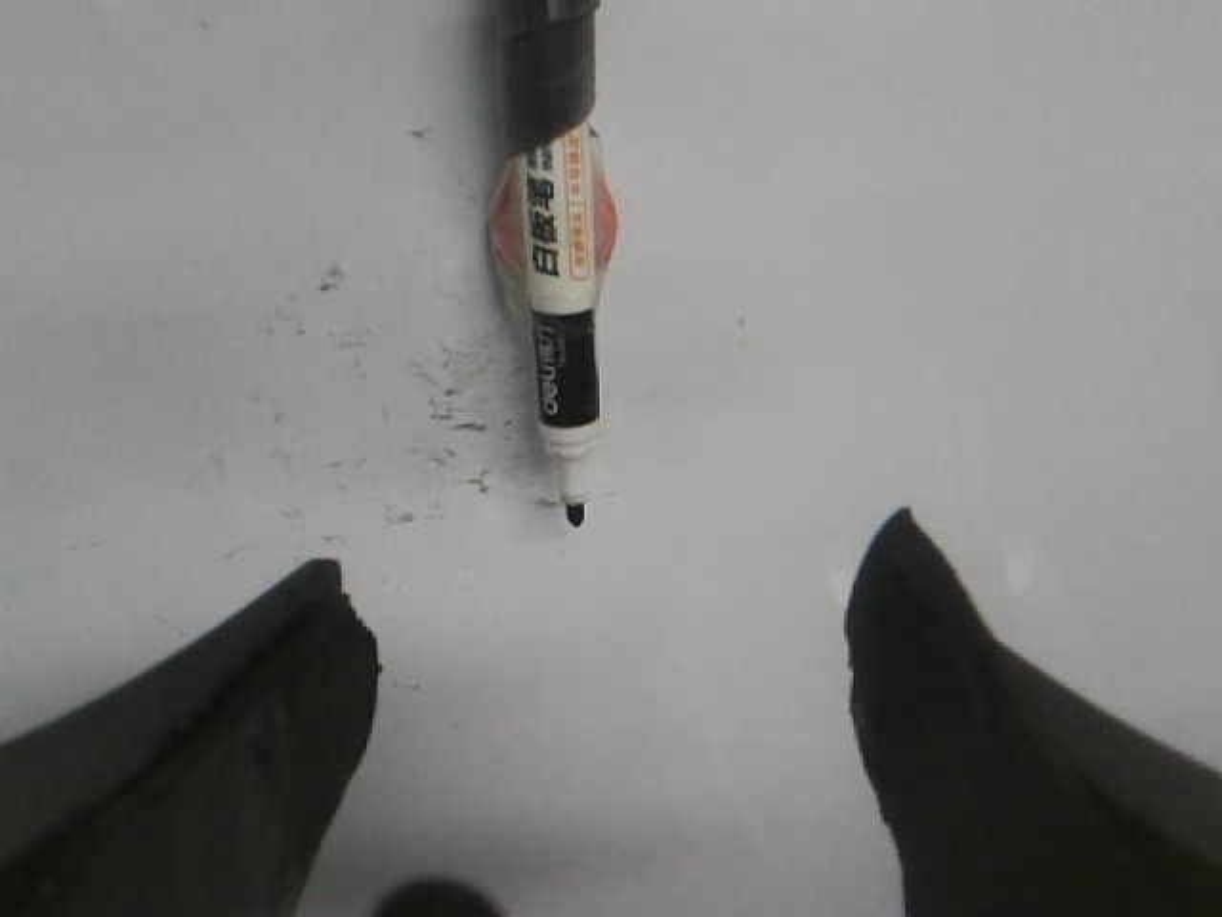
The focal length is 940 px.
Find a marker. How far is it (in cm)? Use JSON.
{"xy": [554, 209], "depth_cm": 19.8}
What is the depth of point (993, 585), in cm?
27.3
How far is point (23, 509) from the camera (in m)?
0.247
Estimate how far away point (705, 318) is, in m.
0.236
